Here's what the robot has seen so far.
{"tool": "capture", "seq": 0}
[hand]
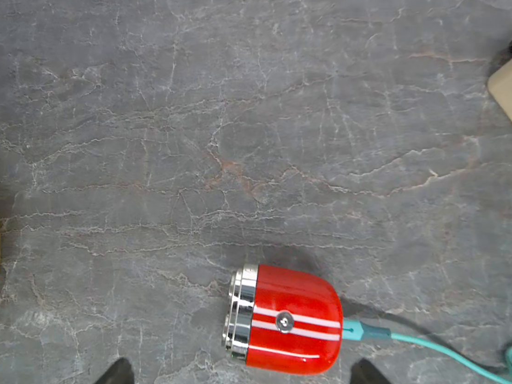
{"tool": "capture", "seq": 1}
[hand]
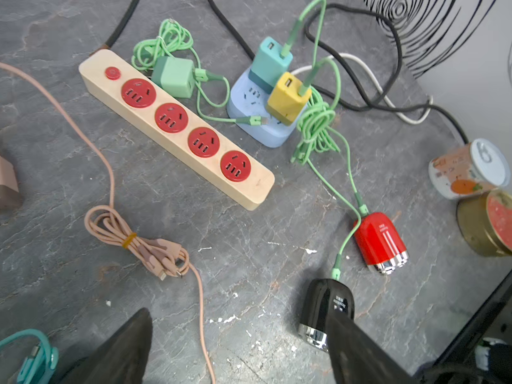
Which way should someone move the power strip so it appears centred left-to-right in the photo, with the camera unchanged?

Right.

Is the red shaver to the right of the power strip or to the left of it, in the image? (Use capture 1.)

Right.

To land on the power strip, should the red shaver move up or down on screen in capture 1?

Up.

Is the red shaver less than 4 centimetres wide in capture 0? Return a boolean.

False

